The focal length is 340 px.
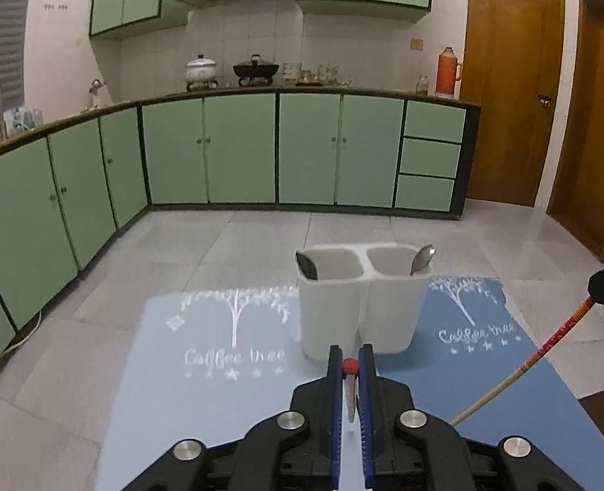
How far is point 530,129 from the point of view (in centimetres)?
215.6

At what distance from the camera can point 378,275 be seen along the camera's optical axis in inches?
13.55

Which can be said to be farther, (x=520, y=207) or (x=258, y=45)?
(x=520, y=207)

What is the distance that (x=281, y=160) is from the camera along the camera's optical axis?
2.003 m

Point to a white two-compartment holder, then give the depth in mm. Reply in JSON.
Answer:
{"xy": [362, 304], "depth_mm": 363}

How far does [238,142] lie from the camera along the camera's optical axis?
1.974 m

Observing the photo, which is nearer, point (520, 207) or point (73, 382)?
point (73, 382)

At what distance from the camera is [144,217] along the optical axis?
84.47 inches

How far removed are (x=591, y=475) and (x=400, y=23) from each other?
2.584m

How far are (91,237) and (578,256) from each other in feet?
9.730

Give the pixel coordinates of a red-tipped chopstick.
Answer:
(350, 391)

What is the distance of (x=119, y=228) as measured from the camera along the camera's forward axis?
1852 millimetres

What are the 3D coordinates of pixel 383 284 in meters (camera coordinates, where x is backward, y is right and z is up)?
(-0.345, 0.086, -0.041)

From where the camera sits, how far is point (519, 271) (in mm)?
1516

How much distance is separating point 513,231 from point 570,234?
23.62 inches

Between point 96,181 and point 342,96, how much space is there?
4.777ft

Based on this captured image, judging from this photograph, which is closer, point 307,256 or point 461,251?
point 307,256

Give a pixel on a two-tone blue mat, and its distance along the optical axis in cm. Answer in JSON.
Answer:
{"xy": [219, 361], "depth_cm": 39.4}

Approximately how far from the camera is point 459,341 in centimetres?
41.3

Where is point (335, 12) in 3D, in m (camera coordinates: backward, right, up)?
(-1.930, 0.172, 1.640)
